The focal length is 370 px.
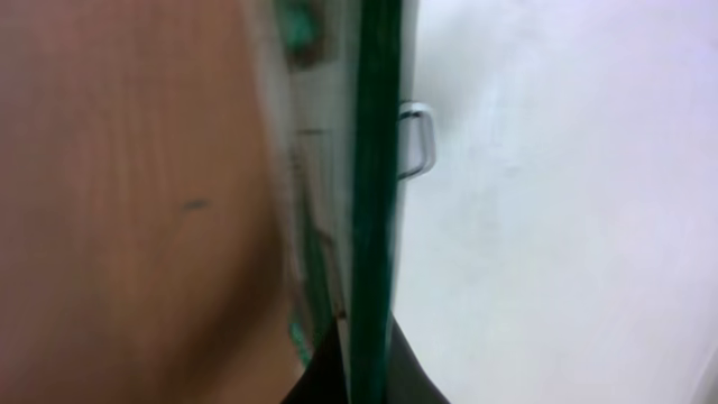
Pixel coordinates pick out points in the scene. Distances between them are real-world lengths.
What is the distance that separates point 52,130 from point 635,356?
526 millimetres

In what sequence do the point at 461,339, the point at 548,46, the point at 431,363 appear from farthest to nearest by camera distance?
the point at 431,363
the point at 461,339
the point at 548,46

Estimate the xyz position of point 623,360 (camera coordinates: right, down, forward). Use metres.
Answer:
(0.260, 0.156, 0.350)

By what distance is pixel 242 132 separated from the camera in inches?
13.76

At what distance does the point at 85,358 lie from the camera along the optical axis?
0.31m

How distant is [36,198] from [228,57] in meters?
0.18

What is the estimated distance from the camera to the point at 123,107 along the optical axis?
0.28 metres

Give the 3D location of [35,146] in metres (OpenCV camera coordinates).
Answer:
(-0.225, -0.038, 0.253)

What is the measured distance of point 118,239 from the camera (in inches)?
11.95

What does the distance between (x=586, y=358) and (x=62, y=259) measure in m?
0.49

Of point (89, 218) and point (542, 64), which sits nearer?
point (89, 218)

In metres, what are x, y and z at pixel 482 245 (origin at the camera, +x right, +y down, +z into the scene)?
(0.154, 0.054, 0.441)

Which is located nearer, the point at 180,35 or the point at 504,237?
the point at 180,35

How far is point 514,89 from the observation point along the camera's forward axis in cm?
36.6

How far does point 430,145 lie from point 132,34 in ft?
0.95

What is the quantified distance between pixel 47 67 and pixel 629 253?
1.586ft

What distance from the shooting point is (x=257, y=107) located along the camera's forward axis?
352 millimetres

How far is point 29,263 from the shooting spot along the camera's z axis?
26.9 centimetres

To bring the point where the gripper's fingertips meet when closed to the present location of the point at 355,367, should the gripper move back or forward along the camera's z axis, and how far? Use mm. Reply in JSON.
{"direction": "back", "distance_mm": 29}

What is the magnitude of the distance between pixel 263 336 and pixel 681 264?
420 mm

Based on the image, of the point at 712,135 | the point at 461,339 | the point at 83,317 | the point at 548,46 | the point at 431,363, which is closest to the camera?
the point at 712,135

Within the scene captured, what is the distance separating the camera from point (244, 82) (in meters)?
0.34

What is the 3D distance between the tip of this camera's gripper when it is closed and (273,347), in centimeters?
40.1

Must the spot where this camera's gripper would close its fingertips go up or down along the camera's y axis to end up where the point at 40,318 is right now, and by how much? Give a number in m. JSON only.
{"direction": "down", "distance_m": 0.057}

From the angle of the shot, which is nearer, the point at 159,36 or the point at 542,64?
the point at 159,36

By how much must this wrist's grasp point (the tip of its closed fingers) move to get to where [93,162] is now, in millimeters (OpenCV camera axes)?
(-201, -64, 182)

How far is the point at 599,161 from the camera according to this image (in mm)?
325
